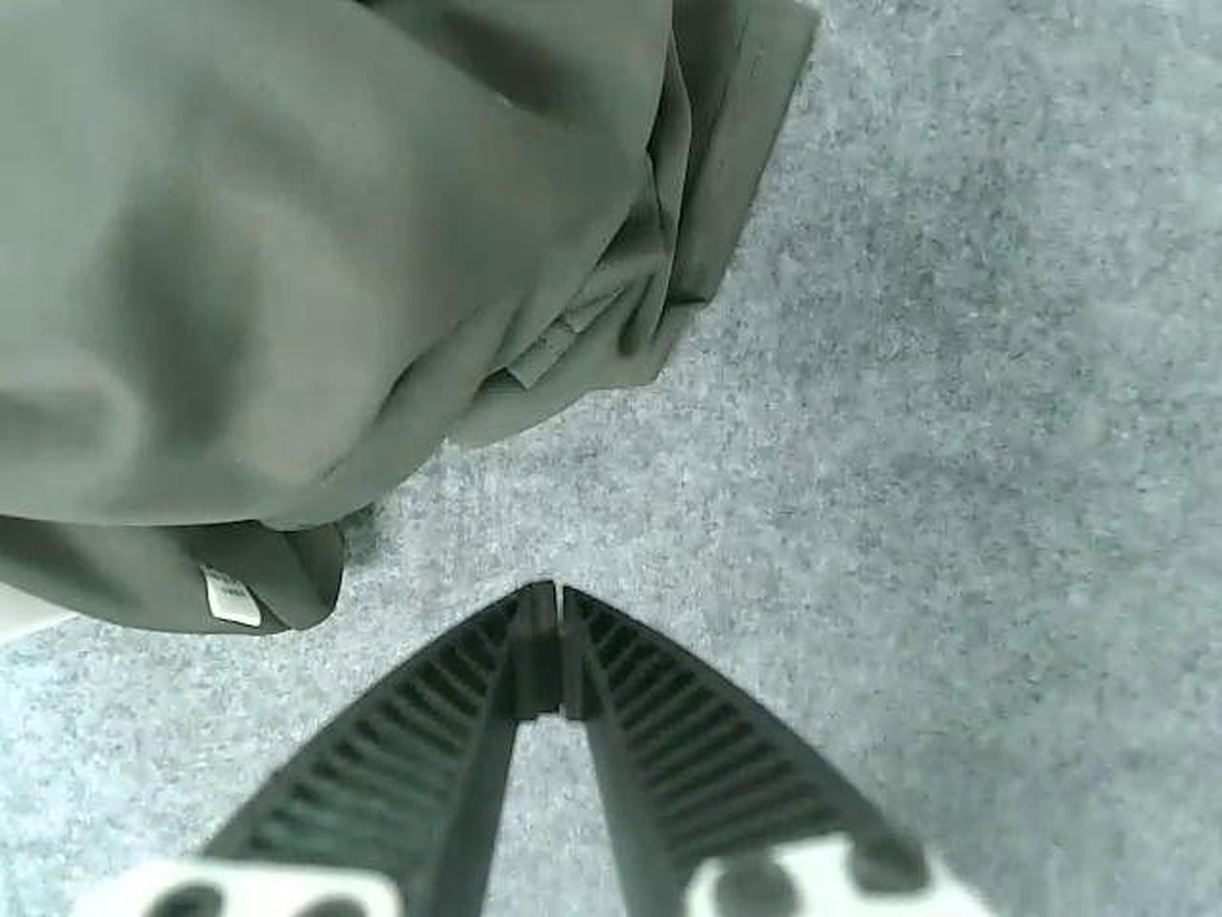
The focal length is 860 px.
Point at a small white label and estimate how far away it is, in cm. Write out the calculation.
Location: (231, 602)
Edge pixels: (207, 589), (260, 616)
Apparent size = sqrt((260 - 207)**2 + (616 - 589)**2) = 59 px
True size ~ 1.4 cm
Distance = focal length * true size / apparent size = 860 * 1.4 / 59 = 20.4 cm
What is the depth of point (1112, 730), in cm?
25.8
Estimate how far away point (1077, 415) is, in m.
0.246
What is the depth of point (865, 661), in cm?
25.7
